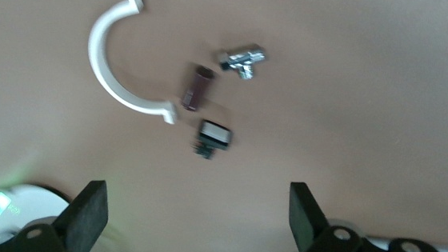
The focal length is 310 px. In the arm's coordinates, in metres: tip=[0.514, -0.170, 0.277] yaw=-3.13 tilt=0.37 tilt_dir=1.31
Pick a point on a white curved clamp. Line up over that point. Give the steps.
White curved clamp: at (127, 8)
Spot straight below the gripper: (230, 38)
Gap right in the image ≈ -0.134 m
Gap up in the image ≈ 0.044 m
Image right, in the arm's axes = (cos(yaw), sin(yaw)) = (cos(-3.13), sin(-3.13)) = (-1.000, -0.012)
Image up, in the arm's axes = (-sin(yaw), cos(yaw)) = (0.012, -1.000)
Move = gap right × image right + gap up × image up = -0.134 × (-1.000, -0.012) + 0.044 × (0.012, -1.000) = (0.135, -0.042) m
Target = tip + move = (0.514, -0.170) + (0.135, -0.042) = (0.649, -0.212) m
Length of the move = √(0.135² + (-0.042)²) = 0.141 m
Lined up before moving (within 0.02 m)? 0.141 ≥ 0.02, so no
